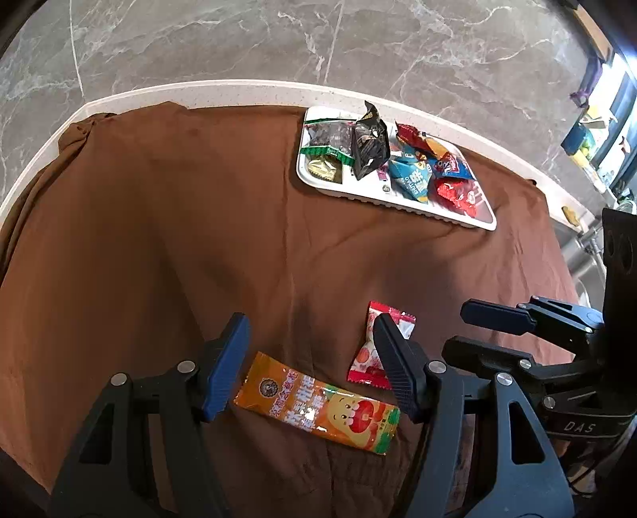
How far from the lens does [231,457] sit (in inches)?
4.91

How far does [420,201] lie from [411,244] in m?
0.070

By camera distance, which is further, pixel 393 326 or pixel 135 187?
pixel 135 187

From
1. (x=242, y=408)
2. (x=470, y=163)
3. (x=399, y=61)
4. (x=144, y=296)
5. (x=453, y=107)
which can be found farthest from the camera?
(x=470, y=163)

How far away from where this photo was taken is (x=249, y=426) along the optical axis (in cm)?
13.9

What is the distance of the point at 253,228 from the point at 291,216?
41mm

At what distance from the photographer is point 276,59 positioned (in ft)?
0.914

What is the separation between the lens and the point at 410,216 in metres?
0.276

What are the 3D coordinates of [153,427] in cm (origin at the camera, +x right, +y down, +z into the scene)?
(-12.2, 13.3, 12.3)

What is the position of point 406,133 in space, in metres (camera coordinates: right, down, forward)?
(0.125, -0.162, 0.281)

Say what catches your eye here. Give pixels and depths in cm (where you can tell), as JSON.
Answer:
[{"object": "clear green-edged bag", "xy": [329, 142]}, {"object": "round white-rimmed table", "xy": [239, 86], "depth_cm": 30.3}, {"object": "red packet", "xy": [458, 191], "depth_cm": 27.8}, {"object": "long orange snack bar", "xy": [319, 403], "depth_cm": 15.4}, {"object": "gold wrapper", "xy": [325, 169], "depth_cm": 27.1}, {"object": "black bag", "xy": [370, 146], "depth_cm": 23.1}]

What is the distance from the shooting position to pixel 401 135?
0.948 feet

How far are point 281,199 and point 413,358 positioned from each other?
0.690 ft

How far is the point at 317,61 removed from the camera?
285 mm

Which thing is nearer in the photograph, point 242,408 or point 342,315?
point 242,408

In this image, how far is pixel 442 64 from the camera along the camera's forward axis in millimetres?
264

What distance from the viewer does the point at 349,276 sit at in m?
0.221

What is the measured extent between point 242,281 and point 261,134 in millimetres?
222
